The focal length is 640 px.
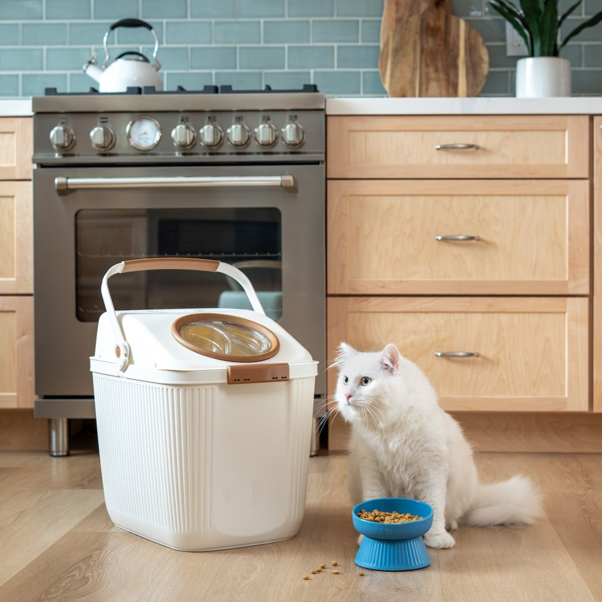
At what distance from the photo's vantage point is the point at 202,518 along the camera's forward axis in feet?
3.80

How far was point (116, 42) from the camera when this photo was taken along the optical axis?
2.57 metres

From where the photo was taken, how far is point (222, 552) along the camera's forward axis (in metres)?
1.19

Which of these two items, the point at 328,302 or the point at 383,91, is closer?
the point at 328,302

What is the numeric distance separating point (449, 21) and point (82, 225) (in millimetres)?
1512

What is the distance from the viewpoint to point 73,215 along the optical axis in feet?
6.39

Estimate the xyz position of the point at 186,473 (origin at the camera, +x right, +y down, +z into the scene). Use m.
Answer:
(-0.20, 0.31, 1.14)

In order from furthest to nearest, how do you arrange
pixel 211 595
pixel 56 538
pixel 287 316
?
pixel 287 316, pixel 56 538, pixel 211 595

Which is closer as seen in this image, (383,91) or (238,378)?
(238,378)

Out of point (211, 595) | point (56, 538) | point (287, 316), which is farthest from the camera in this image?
point (287, 316)

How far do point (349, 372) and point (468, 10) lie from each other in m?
1.90

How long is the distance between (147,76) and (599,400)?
1780 millimetres

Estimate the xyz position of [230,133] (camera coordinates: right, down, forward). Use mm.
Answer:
(-214, -506, 1925)

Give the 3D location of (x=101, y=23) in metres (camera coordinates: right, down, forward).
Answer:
(-0.80, -1.12, 2.58)

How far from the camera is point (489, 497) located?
1368mm

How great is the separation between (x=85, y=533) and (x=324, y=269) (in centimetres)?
99

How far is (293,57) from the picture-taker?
8.41ft

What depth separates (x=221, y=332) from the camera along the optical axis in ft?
4.18

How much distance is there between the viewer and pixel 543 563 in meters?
1.15

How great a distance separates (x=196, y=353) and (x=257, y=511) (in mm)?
320

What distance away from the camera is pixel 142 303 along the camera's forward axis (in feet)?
6.46

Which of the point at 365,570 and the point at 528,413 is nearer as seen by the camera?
the point at 365,570

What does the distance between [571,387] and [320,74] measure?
1.52m
